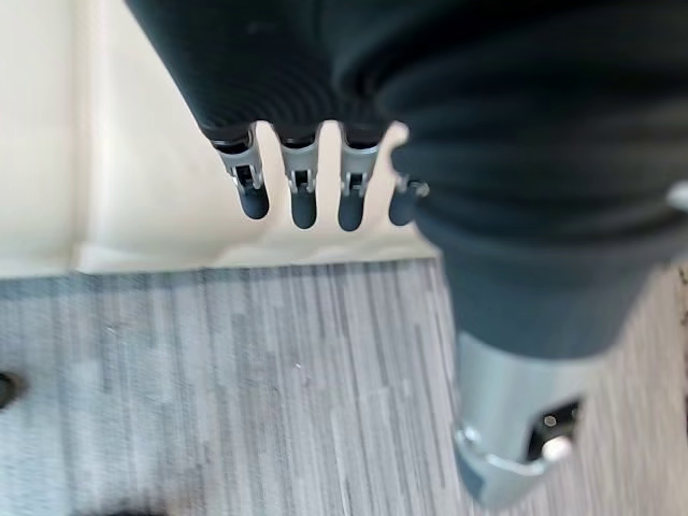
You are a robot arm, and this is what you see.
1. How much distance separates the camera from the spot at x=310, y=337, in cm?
77.6 cm.
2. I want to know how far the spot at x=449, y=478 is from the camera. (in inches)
43.5 in.
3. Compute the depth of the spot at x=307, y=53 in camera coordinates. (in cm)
6.5 cm.
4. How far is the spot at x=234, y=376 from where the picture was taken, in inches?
25.6 in.
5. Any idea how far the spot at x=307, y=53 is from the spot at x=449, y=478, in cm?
129.6 cm.
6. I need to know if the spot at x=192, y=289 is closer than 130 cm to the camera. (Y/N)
Y.
